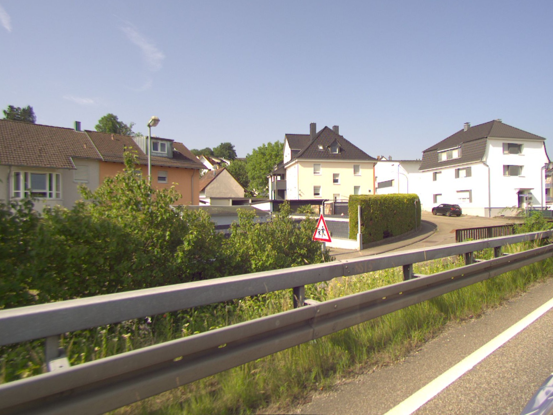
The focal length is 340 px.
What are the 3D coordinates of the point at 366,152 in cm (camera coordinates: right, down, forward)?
(1203, -700, 4527)

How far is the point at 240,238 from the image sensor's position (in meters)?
6.10

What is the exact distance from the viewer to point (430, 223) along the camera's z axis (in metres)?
32.6

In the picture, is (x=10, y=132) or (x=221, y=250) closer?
(x=221, y=250)

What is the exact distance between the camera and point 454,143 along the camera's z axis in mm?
47564

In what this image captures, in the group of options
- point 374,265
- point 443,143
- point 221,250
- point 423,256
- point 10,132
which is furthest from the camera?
point 443,143

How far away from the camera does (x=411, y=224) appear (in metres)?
28.5

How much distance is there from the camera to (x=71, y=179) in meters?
25.3

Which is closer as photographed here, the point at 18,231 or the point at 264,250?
the point at 18,231

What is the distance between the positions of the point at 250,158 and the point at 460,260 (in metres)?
73.6

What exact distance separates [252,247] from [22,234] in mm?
3237

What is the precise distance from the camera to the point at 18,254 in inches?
144

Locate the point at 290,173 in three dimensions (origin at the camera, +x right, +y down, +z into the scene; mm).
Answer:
(1984, -4596, 47779)

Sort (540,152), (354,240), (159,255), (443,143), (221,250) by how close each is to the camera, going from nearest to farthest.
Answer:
(159,255) → (221,250) → (354,240) → (540,152) → (443,143)

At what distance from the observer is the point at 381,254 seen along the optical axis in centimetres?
2080

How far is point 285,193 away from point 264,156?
2510cm

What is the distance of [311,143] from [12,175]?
104 ft

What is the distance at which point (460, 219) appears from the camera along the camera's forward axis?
120 feet

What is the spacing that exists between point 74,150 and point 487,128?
4758 cm

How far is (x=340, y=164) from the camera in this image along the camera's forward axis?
145 ft

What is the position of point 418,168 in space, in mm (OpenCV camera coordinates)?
(27093, -7003, 64287)

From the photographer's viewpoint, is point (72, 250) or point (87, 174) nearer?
point (72, 250)

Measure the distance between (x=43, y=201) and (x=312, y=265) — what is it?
15059mm
